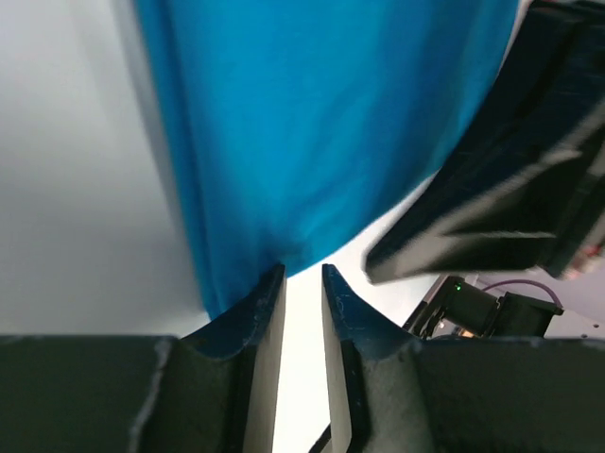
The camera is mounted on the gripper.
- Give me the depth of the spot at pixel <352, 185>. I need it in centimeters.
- 15.4 centimeters
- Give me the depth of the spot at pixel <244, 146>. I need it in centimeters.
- 10.3 centimeters
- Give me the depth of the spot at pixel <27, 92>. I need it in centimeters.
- 6.5 centimeters
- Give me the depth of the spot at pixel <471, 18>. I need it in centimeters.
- 16.2 centimeters
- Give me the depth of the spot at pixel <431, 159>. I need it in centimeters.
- 20.7 centimeters
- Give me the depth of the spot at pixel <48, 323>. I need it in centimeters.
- 8.5 centimeters
